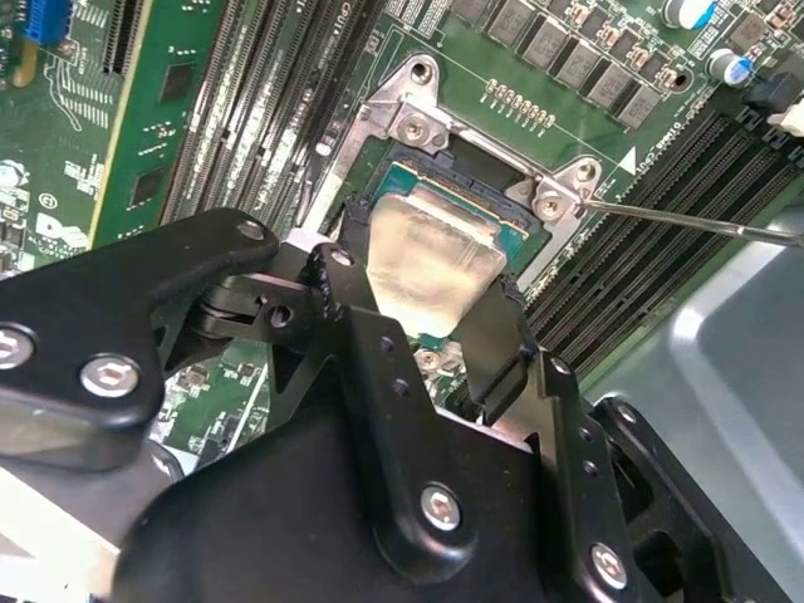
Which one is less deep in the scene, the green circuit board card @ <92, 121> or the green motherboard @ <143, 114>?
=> The green motherboard
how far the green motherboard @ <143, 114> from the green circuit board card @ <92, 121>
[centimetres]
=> 4.0 centimeters
